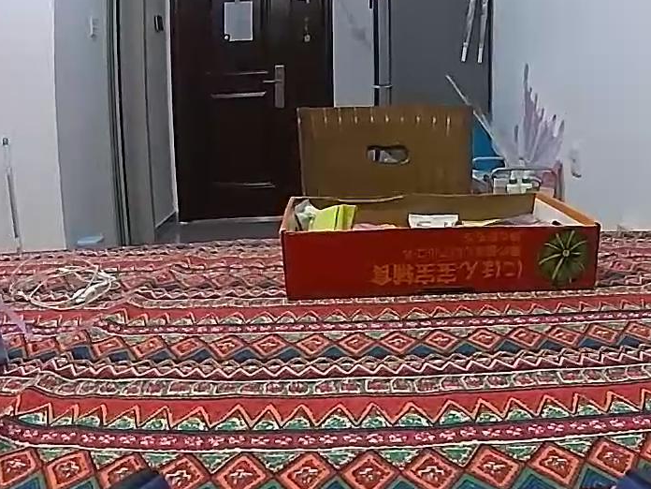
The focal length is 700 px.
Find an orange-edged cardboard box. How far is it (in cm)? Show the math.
Pixel: (547, 257)
Edge pixels: (283, 249), (599, 238)
Size in pixels = √((599 − 283)² + (249 − 238)²) = 316 px
Real size ≈ 32.3 cm
Depth = focal length × real size ÷ size in pixels = 700 × 32.3 ÷ 316 = 71.6 cm
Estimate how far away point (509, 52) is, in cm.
293.6
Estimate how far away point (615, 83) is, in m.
1.85
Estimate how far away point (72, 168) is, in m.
2.93
